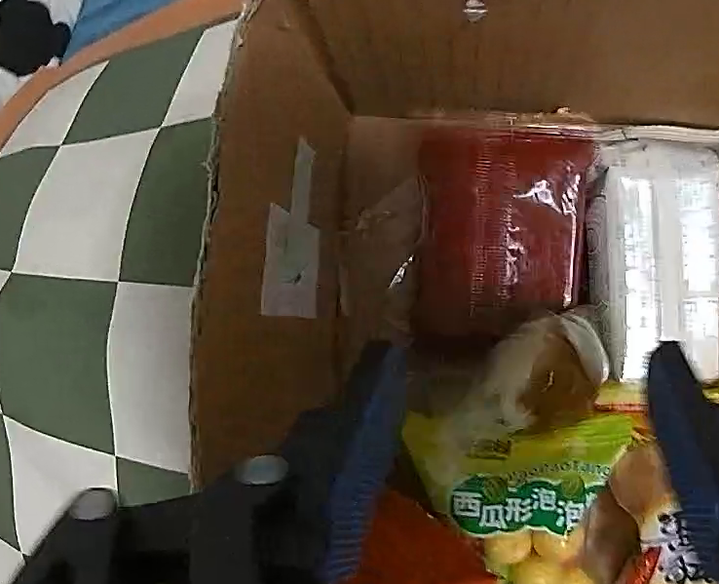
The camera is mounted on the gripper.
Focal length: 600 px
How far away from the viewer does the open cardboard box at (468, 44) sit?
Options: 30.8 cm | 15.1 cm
15.1 cm
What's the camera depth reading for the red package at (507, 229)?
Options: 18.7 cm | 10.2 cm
18.7 cm
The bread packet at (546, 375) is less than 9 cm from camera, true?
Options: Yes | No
No
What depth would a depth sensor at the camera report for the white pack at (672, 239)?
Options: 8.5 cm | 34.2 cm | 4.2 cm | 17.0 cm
17.0 cm
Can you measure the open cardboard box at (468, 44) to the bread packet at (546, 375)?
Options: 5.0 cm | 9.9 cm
9.9 cm
